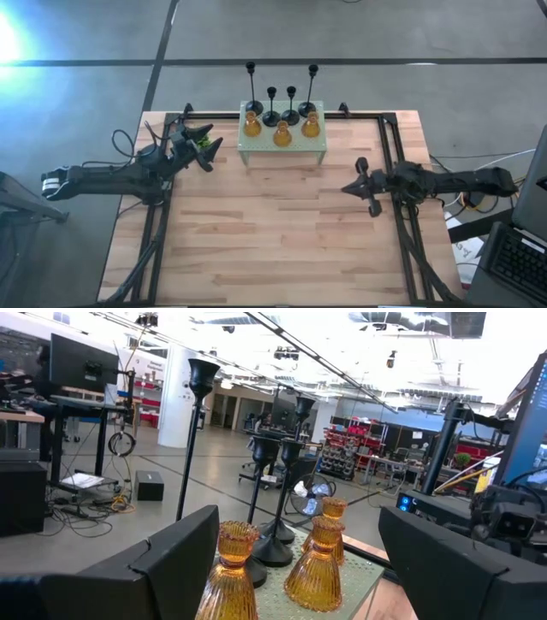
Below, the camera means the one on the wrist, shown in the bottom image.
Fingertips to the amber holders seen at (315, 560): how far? 222 mm
